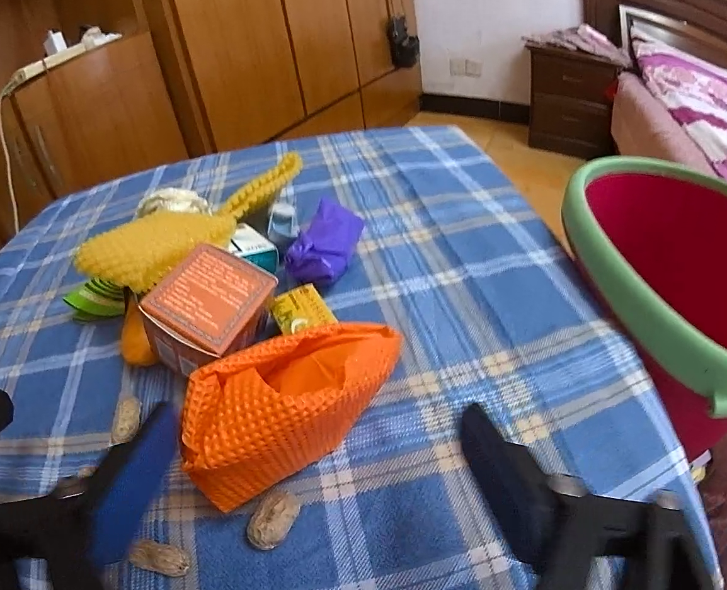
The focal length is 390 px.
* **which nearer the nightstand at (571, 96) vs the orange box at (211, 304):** the orange box
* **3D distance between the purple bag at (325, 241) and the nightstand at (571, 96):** 1.743 m
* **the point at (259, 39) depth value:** 0.855 m
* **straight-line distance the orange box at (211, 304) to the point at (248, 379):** 0.059 m
